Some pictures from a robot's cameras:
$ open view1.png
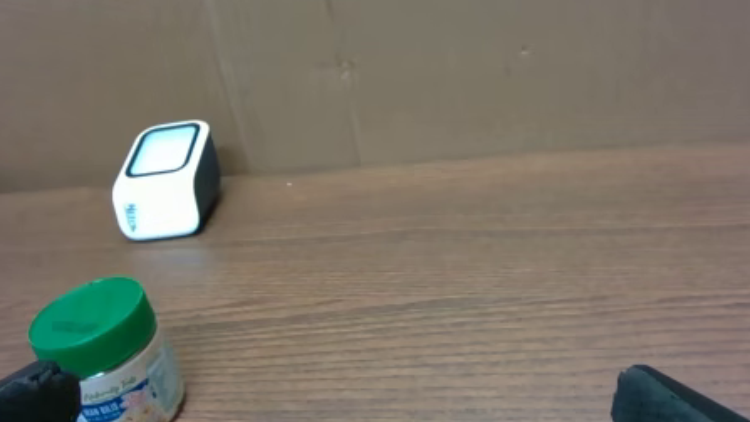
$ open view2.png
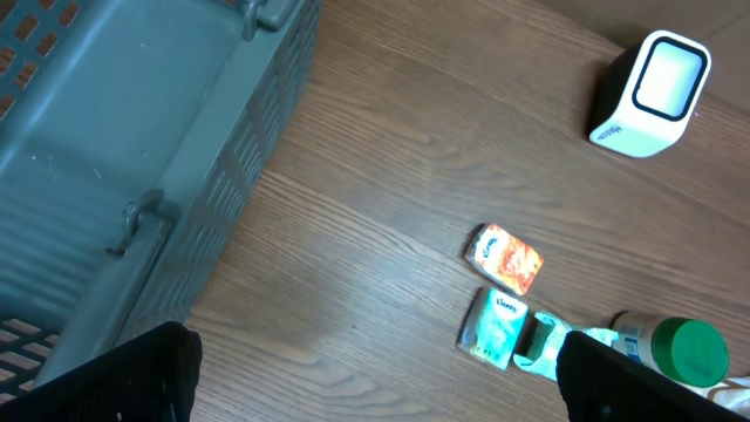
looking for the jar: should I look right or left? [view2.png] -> right
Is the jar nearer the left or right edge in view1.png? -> left
